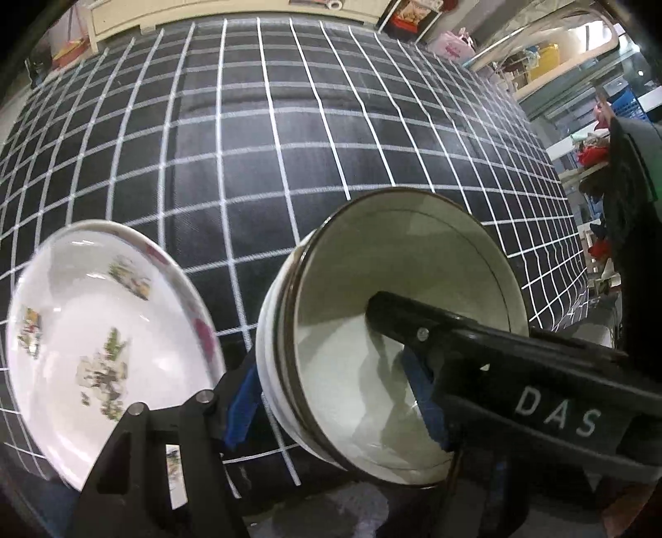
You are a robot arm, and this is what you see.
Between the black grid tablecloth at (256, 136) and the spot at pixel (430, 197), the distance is 6.2 inches.
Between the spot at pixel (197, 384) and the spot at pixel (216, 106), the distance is 9.2 inches.
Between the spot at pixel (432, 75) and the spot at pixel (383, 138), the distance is 9.9 inches.
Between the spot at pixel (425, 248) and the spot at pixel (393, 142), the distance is 6.5 inches.
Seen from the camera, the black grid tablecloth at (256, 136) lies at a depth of 7.4 inches.
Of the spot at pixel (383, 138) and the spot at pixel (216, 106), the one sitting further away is the spot at pixel (383, 138).
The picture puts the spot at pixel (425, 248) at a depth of 5.2 inches.
